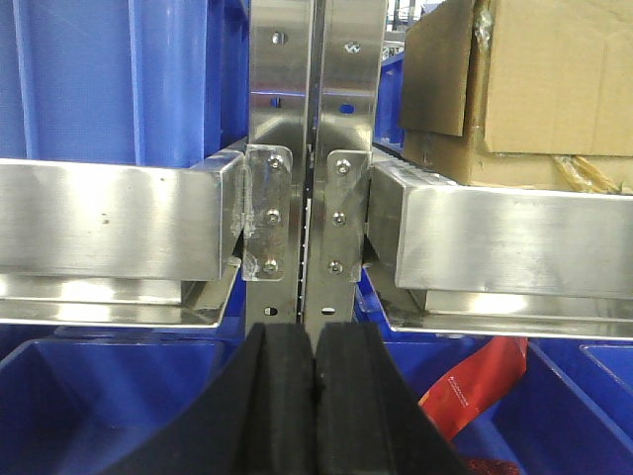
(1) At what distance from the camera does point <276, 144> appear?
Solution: 39.6 cm
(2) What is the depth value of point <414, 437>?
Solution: 7.2 cm
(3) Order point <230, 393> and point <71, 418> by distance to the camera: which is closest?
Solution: point <230, 393>
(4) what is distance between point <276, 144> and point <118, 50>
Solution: 13.9 cm
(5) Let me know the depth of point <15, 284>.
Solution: 30.5 cm
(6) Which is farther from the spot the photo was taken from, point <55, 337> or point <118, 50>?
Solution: point <55, 337>
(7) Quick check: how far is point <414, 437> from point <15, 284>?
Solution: 30.4 cm
